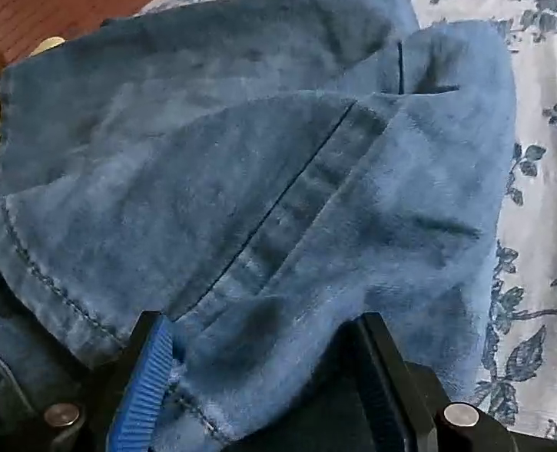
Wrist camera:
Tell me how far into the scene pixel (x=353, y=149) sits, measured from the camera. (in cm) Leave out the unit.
14.3
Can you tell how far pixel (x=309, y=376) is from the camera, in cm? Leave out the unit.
11.3
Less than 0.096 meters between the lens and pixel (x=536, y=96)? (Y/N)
N
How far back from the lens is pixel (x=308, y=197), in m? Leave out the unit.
0.140
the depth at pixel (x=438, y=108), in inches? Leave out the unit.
6.0
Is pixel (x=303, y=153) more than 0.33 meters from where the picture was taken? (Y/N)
N
